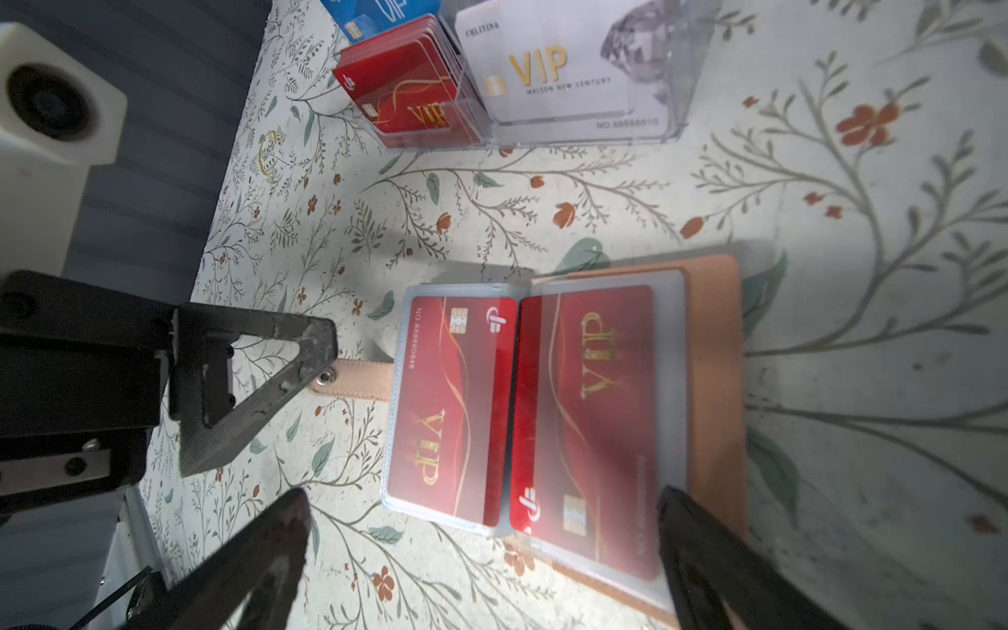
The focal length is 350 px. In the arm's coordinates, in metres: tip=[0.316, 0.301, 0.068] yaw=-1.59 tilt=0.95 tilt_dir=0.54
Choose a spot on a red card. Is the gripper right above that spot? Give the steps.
Red card: pixel (583, 451)
Spot straight below the gripper: (551, 486)
Gap right in the picture ≈ 0.014 m
Gap up in the picture ≈ 0.011 m
Picture right, in the arm's axes = (cos(yaw), sin(yaw)) = (cos(-1.59), sin(-1.59)) = (-0.019, -1.000)
Picture up, in the arm's axes = (-sin(yaw), cos(yaw)) = (1.000, -0.019)
Move = gap right × picture right + gap up × picture up = 0.014 × (-0.019, -1.000) + 0.011 × (1.000, -0.019) = (0.011, -0.014) m
New position = tip + move = (0.316, 0.301) + (0.011, -0.014) = (0.327, 0.287) m
Length of the move = √(0.011² + (-0.014)²) = 0.018 m
Lined up (within 0.02 m)? 0.018 < 0.02, so yes
